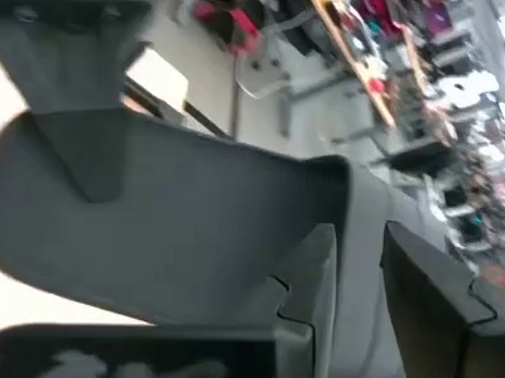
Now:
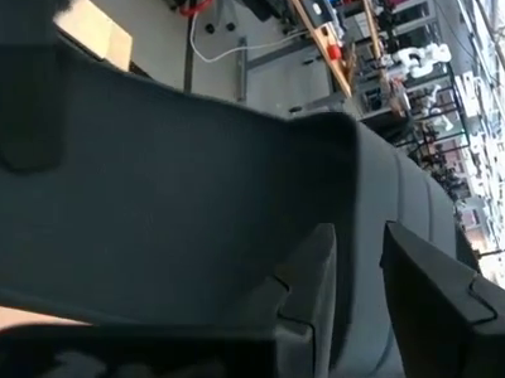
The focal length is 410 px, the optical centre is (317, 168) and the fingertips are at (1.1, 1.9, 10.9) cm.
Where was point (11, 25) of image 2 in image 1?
[92, 95]
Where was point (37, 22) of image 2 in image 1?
[109, 91]
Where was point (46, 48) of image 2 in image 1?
[115, 110]
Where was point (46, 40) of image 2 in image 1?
[115, 105]
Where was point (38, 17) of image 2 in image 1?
[110, 87]
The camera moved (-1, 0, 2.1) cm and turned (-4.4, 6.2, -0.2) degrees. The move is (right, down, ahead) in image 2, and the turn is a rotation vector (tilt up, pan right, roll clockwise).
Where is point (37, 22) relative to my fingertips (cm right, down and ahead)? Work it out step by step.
Same point in image 1: (109, 91)
Lens distortion: small, but there's too little parallax to triangulate reliably
Depth ≈ 11.8 cm
Right of the camera ≈ -8.2 cm
Down from the camera ≈ -4.3 cm
From the fingertips = (right, down, depth) − fingertips = (-8.2, -4.3, 11.8) − (1.1, 1.9, 10.9) = (-9.3, -6.2, 0.9) cm
Between the fingers? no
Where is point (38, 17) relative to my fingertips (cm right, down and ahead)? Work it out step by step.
Same point in image 1: (110, 87)
Lens distortion: small, but there's too little parallax to triangulate reliably
Depth ≈ 11.8 cm
Right of the camera = (x − centre x) × depth / focal length = (38 − 317) × 11.8 / 410 = -8.0 cm
Down from the camera = (y − centre y) × depth / focal length = (17 − 168) × 11.8 / 410 = -4.3 cm
From the fingertips = (right, down, depth) − fingertips = (-8.0, -4.3, 11.8) − (1.1, 1.9, 10.9) = (-9.1, -6.2, 0.9) cm
Between the fingers? no
